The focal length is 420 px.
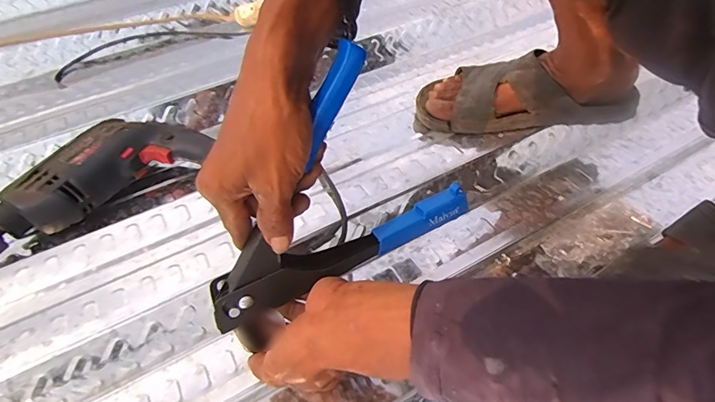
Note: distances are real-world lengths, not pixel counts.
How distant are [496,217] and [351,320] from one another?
0.283 m

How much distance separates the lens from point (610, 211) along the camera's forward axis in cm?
48.4

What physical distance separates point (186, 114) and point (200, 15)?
0.347m

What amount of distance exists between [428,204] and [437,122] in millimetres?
181

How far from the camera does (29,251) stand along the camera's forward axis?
1.683 ft

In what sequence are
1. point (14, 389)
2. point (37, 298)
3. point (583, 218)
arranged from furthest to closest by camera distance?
point (583, 218) > point (37, 298) > point (14, 389)

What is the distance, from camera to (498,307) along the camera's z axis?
0.802ft

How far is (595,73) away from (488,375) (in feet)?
1.246

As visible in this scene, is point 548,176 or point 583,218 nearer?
point 583,218

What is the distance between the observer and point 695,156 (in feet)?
1.785

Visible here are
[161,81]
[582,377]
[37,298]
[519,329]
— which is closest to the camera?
[582,377]

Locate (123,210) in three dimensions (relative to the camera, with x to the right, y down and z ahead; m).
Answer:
(-0.299, 0.012, 0.537)

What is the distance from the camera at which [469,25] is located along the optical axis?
2.551 feet

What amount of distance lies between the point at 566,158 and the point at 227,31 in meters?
0.668

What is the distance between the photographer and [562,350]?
21.1 centimetres

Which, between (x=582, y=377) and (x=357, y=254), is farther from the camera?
(x=357, y=254)

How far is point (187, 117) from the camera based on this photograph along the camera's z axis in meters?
0.630

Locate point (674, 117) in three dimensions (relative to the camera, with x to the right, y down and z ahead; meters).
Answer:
(0.460, -0.121, 0.608)

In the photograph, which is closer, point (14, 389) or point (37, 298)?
point (14, 389)

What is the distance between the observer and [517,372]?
0.223 m

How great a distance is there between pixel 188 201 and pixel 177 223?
0.029m

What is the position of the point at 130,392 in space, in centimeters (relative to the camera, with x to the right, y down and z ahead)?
(-20.9, 17.6, 38.6)

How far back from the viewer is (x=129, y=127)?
1.765 feet
